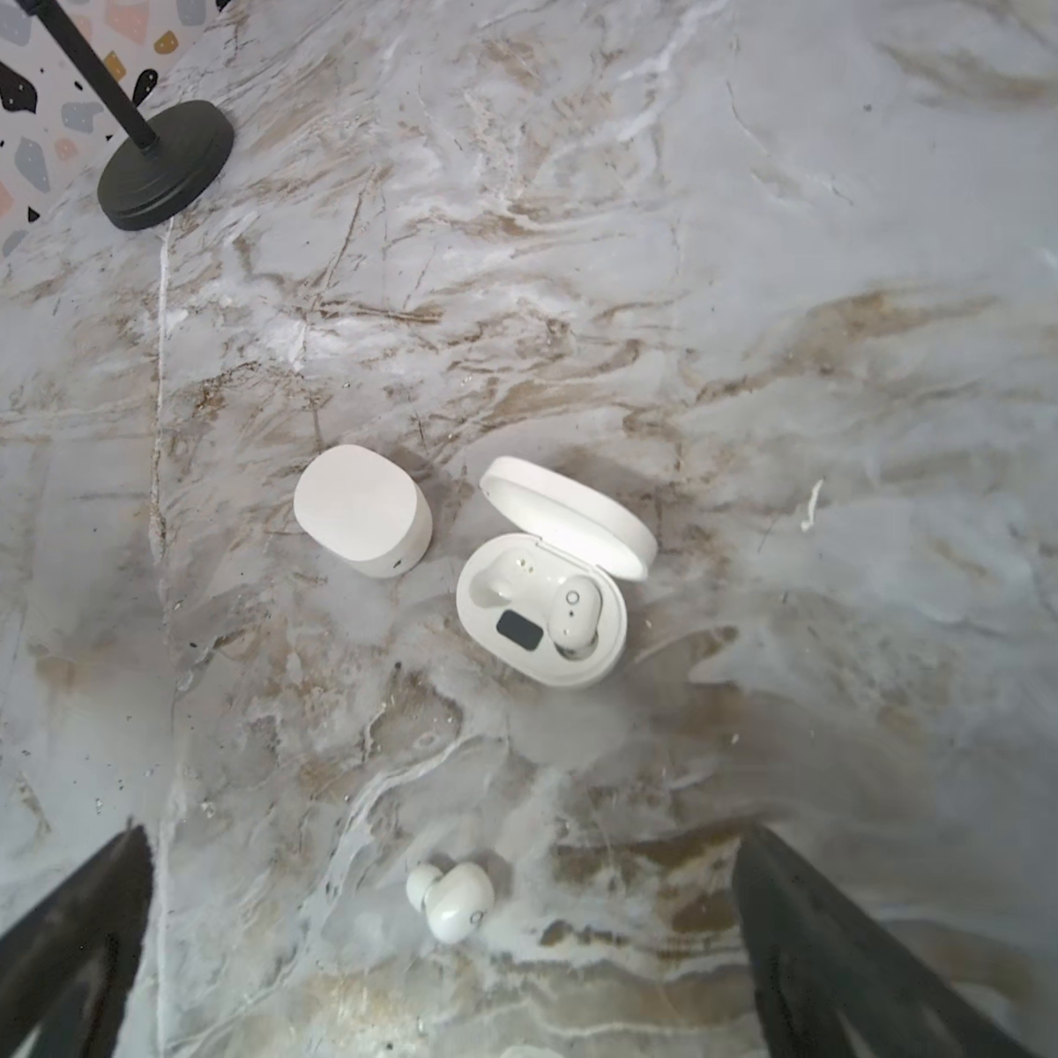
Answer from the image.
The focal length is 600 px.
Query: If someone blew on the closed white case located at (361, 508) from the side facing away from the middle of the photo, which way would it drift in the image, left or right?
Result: right
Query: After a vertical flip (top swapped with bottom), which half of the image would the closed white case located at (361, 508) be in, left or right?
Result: left
